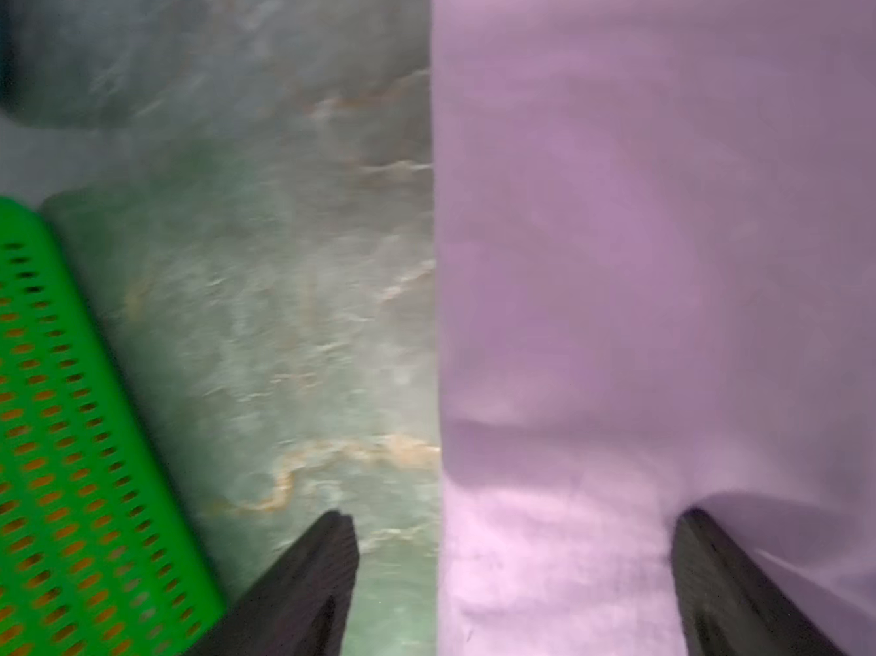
Gripper vs the lavender pants at (761, 249) in the camera picture: move up or move down to point straight at it?
Camera frame says up.
Compared with the jaws, is the lavender pants at (761, 249) on the left or the right?
Right for the lavender pants at (761, 249).
What distance is the lavender pants at (761, 249) from the camera at?
Looks like 3.4 inches.
How distant is the green basket at (14, 384) from the gripper fingertips?
My estimate: 8.8 inches.
